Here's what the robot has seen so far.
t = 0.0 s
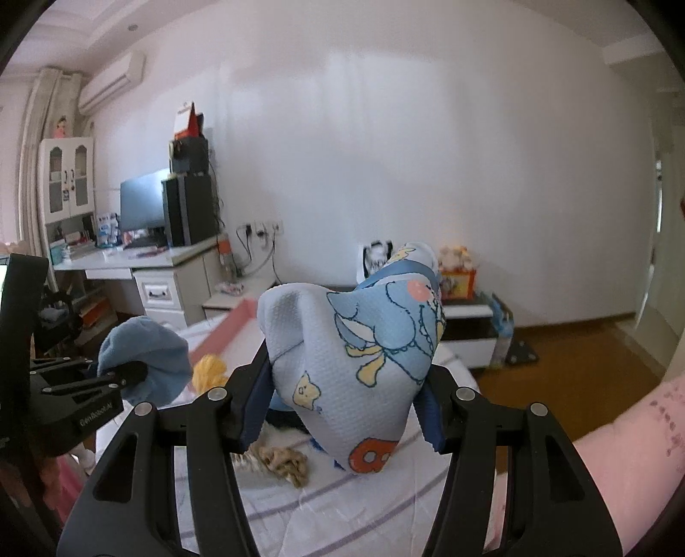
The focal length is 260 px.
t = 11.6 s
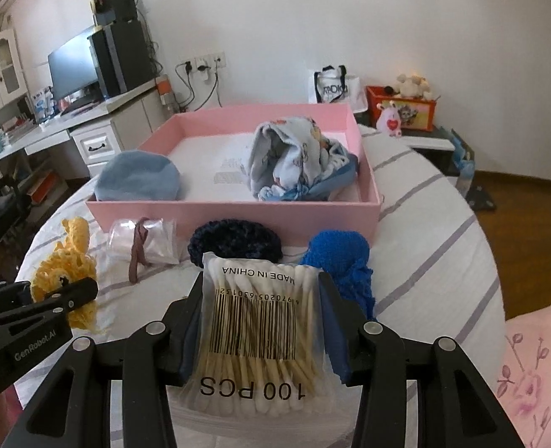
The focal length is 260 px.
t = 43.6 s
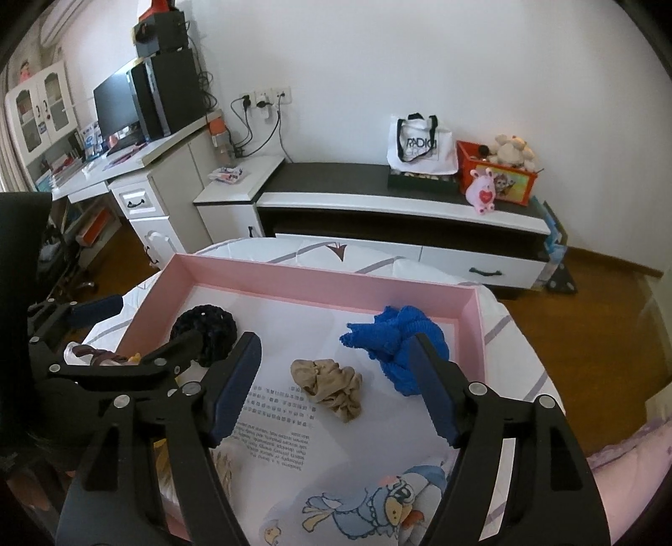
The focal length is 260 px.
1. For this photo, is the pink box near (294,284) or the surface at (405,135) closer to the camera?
pink box near (294,284)
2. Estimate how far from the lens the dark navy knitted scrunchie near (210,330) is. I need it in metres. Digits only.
0.22
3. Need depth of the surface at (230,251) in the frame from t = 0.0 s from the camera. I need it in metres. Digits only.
1.64
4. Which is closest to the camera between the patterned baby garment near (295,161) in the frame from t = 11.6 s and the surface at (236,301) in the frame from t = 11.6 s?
surface at (236,301) in the frame from t = 11.6 s
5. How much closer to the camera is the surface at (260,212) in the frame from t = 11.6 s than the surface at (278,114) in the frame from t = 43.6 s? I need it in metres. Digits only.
0.91
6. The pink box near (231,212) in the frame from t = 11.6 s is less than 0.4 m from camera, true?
Yes
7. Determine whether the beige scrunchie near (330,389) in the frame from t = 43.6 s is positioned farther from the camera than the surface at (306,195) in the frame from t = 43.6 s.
No
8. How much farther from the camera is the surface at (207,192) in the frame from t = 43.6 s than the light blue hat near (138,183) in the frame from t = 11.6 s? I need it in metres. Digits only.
0.85
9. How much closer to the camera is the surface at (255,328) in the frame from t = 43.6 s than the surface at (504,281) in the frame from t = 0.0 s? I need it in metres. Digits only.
1.34
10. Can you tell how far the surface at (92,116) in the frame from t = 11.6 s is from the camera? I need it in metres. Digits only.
0.97
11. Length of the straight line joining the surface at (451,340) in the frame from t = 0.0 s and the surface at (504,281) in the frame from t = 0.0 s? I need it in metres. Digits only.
0.71
